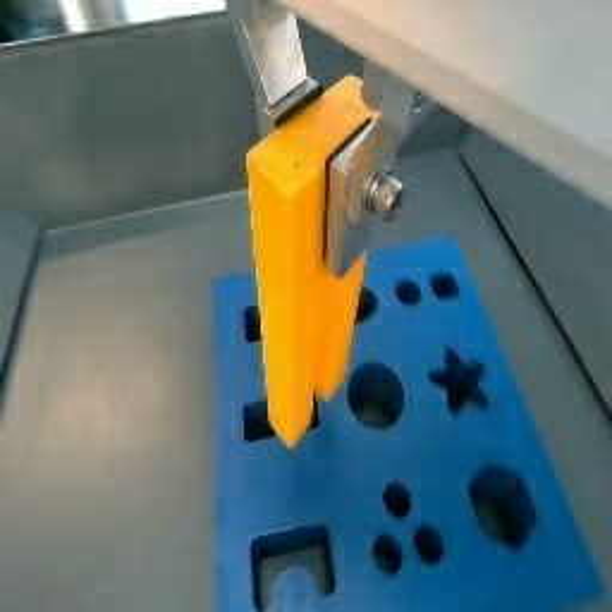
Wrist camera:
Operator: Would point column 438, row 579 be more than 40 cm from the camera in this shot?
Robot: No
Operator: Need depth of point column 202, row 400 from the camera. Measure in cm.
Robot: 33.6
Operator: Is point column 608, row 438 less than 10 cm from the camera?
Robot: No
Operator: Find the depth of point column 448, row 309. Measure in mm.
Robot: 312
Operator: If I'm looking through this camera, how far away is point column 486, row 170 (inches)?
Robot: 17.3
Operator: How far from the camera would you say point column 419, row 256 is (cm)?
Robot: 34.0
